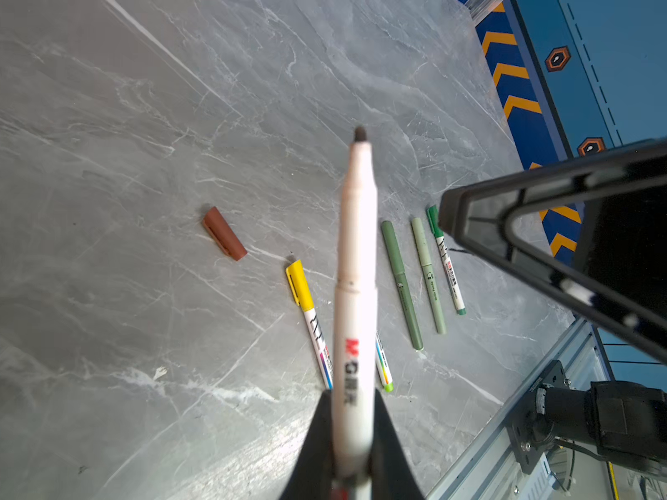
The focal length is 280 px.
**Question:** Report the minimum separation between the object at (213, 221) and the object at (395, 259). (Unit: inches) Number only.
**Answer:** 6.2

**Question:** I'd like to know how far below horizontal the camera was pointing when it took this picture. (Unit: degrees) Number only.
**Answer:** 56

